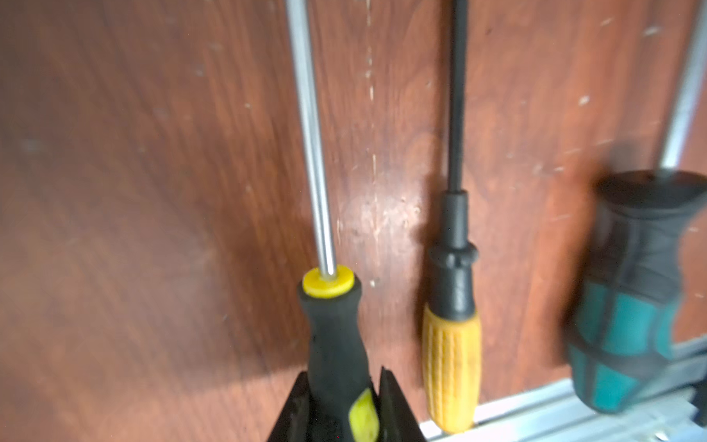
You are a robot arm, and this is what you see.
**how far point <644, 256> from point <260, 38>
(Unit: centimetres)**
Around 14.0 centimetres, point to point.

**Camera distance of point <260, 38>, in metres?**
It's roughly 0.067 metres from the lens.

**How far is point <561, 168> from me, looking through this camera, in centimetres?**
Approximately 10.1 centimetres.

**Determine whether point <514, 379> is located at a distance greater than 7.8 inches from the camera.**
No.

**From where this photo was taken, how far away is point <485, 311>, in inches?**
It's about 4.7 inches away.

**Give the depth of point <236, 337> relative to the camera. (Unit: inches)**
3.8 inches.

